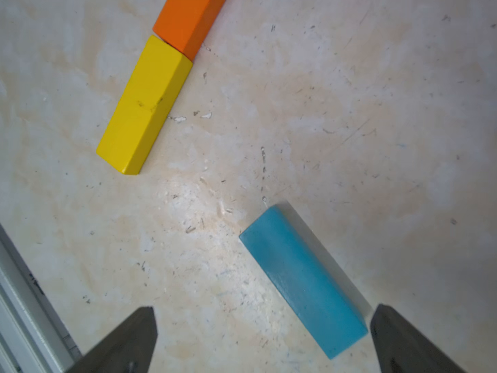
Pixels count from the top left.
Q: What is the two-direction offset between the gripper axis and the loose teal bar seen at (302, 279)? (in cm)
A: right 2.1 and down 2.4
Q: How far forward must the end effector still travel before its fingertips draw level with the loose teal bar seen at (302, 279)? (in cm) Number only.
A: 3.7
